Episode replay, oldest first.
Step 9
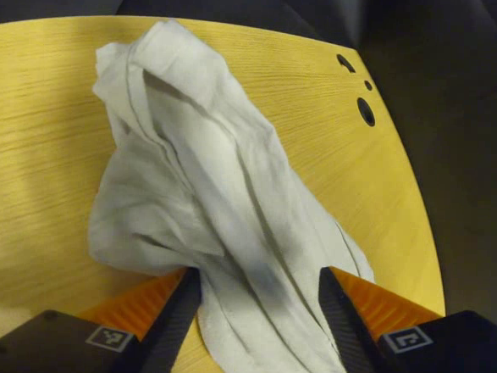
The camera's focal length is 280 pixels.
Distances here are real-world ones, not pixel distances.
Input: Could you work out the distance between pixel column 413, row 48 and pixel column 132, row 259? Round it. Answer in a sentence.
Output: From pixel column 413, row 48 to pixel column 132, row 259 it is 55 centimetres.
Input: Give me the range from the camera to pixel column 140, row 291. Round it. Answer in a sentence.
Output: Measured from the camera, pixel column 140, row 291 is 11 centimetres away.
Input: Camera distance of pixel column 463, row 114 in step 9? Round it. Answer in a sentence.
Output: The camera sees pixel column 463, row 114 in step 9 at a depth of 35 centimetres.
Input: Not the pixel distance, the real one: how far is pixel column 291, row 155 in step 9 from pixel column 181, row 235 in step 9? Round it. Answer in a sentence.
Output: Pixel column 291, row 155 in step 9 and pixel column 181, row 235 in step 9 are 13 centimetres apart.
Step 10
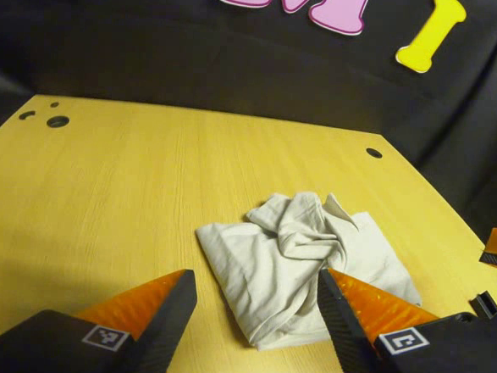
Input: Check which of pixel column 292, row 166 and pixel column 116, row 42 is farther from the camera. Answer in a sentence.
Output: Comparing how far pixel column 292, row 166 and pixel column 116, row 42 are from the camera, the farther is pixel column 292, row 166.
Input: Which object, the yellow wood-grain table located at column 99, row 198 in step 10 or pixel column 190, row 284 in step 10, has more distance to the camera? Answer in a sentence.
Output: Between pixel column 190, row 284 in step 10 and the yellow wood-grain table located at column 99, row 198 in step 10, the one that lies farther from the camera is the yellow wood-grain table located at column 99, row 198 in step 10.
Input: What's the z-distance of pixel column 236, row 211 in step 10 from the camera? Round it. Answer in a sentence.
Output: Measured from the camera, pixel column 236, row 211 in step 10 is 44 centimetres away.
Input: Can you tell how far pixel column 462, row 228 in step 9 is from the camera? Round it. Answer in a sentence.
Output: Pixel column 462, row 228 in step 9 lies at roughly 44 centimetres from the camera.
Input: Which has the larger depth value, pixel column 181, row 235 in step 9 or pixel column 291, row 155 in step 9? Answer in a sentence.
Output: Of pixel column 181, row 235 in step 9 and pixel column 291, row 155 in step 9, the one sitting further away is pixel column 291, row 155 in step 9.
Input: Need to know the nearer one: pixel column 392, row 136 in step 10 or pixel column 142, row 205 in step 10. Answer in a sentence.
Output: Measured from the camera, the closer of pixel column 392, row 136 in step 10 and pixel column 142, row 205 in step 10 is pixel column 142, row 205 in step 10.
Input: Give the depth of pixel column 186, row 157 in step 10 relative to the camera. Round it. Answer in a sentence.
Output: Looking through the camera, pixel column 186, row 157 in step 10 is about 51 centimetres away.
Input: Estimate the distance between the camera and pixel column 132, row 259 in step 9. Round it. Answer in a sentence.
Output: The depth of pixel column 132, row 259 in step 9 is 12 centimetres.
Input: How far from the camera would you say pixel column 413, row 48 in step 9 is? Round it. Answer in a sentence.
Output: The distance between the lens and pixel column 413, row 48 in step 9 is 37 centimetres.
